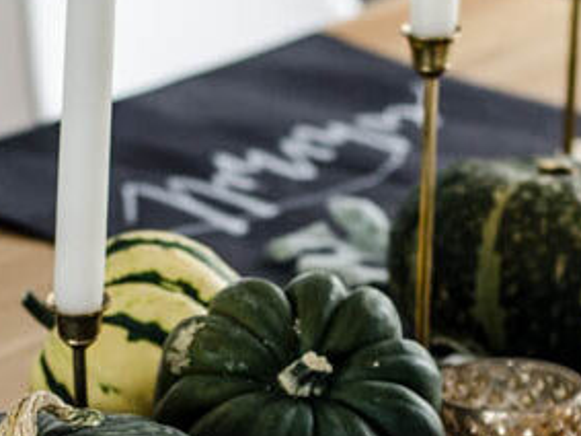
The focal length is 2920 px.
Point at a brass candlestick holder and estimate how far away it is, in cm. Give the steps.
Pixel: (428, 186)
Opposite edges: (423, 346), (432, 38)
Size in pixels = √((432 - 423)² + (346 - 38)²) = 308 px
True size ≈ 13.1 cm
Distance from the camera = focal length · true size / size in pixels = 2920 · 13.1 / 308 = 124.2 cm
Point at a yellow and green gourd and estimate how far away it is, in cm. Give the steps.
Pixel: (134, 317)
Opposite edges: (66, 400), (198, 243)
Size in pixels = √((198 - 66)² + (400 - 243)²) = 205 px
True size ≈ 9.0 cm
Distance from the camera = focal length · true size / size in pixels = 2920 · 9.0 / 205 = 128.2 cm
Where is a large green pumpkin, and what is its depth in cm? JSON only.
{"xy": [563, 262], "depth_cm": 138.4}
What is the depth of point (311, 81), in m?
1.789
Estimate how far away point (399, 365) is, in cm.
119.1
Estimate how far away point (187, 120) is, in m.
1.714
